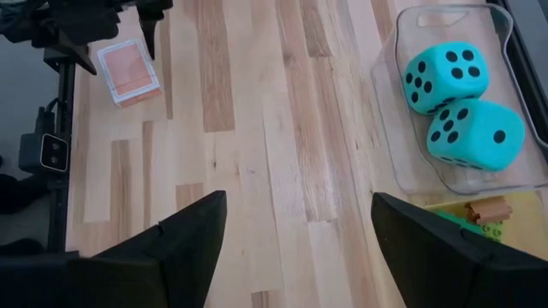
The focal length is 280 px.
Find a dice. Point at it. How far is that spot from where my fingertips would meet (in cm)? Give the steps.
Where the fingertips would meet: at (301, 203), depth ≈ 10.9 cm
Dice: at (446, 75), depth ≈ 37.3 cm
Forward = object depth − fingertip depth = 37.3 − 10.9 = 26.4 cm
Right of the fingertips ≈ 22.2 cm
Down from the fingertips ≈ -12.8 cm
Straight-line distance = √(forward² + right² + down²) = √(26.4² + 22.2² + (-12.8)²) = 36.8 cm
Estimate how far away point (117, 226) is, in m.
0.369
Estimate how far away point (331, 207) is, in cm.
40.0
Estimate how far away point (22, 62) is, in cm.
132.3
